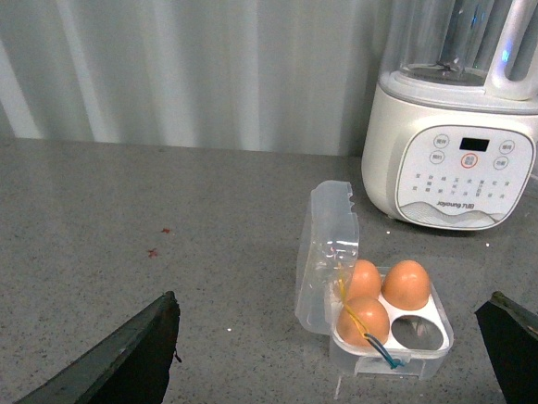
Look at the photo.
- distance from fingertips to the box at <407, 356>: 208 millimetres
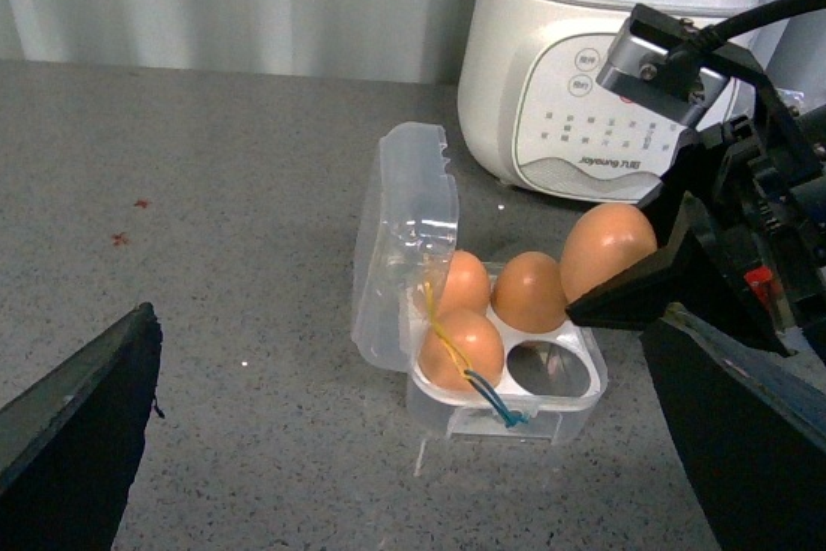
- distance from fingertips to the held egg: 193 millimetres
